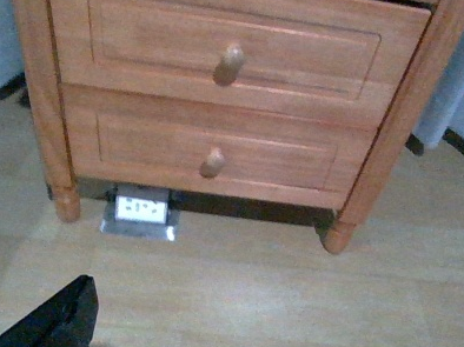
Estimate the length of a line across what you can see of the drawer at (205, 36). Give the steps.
Actual size ≈ 35.3 cm
Edge pixels: (52, 13), (406, 68)
Apparent size = √((406 − 52)² + (68 − 13)²) = 358 px
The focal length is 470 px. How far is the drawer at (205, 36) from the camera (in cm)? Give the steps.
Depth = focal length × actual size ÷ apparent size = 470 × 35.3 ÷ 358 = 46.3 cm
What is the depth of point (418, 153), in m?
0.92
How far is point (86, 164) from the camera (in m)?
0.60
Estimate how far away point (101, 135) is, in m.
0.56
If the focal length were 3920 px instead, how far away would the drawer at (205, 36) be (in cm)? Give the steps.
Depth = focal length × actual size ÷ apparent size = 3920 × 35.3 ÷ 358 = 386.5 cm
